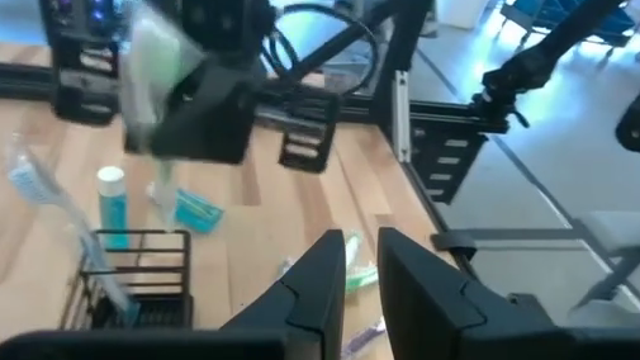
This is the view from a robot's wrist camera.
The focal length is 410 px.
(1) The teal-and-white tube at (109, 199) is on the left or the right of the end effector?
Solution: left
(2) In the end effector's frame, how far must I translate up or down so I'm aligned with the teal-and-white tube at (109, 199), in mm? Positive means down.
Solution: 98
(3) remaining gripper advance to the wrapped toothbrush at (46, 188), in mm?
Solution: 118
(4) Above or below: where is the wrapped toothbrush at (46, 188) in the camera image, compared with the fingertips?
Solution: above
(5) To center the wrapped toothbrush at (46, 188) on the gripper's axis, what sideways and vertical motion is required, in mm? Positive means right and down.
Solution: -171, 32
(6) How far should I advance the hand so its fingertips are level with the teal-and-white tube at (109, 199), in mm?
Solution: 251
